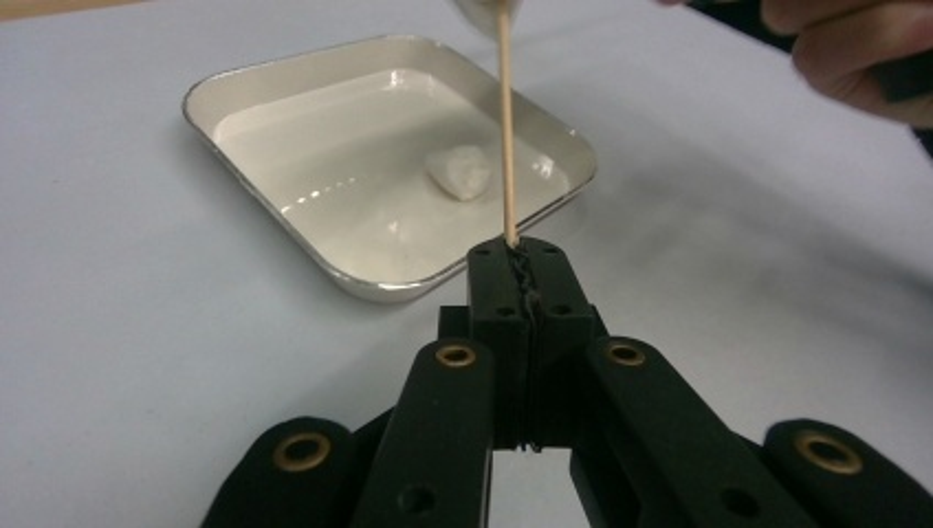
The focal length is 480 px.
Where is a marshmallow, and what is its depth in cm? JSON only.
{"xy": [460, 174], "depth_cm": 22.5}
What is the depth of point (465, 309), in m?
0.093
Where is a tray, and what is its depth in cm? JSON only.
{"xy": [251, 82], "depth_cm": 23.1}
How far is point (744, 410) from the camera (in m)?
0.179
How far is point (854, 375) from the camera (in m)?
0.200
